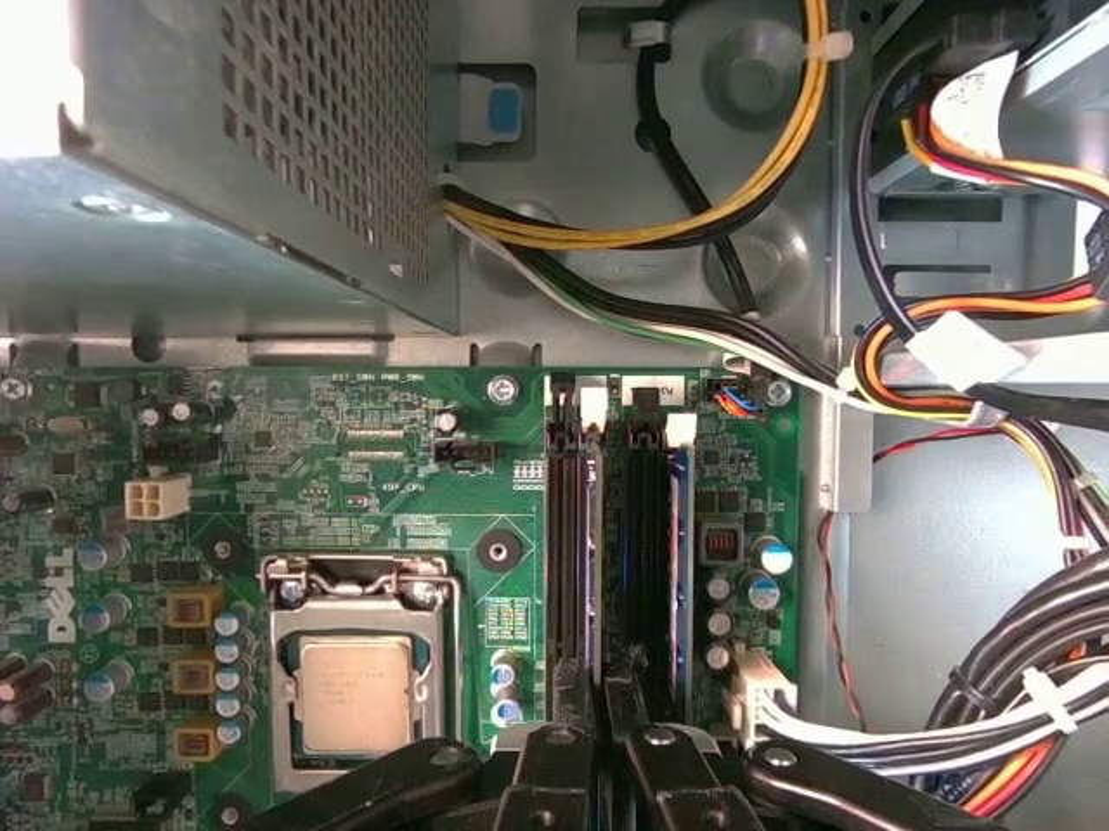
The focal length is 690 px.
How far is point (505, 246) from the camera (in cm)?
17.0
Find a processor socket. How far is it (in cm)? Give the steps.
Location: (356, 708)
Endpoints: (298, 695), (413, 695)
Apparent size = 413 - 298 = 115 px
True size ~ 3.1 cm
Depth = focal length * true size / apparent size = 690 * 3.1 / 115 = 18.6 cm
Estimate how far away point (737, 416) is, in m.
0.180
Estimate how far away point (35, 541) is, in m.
0.187
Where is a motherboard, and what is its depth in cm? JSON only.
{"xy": [279, 575], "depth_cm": 18.3}
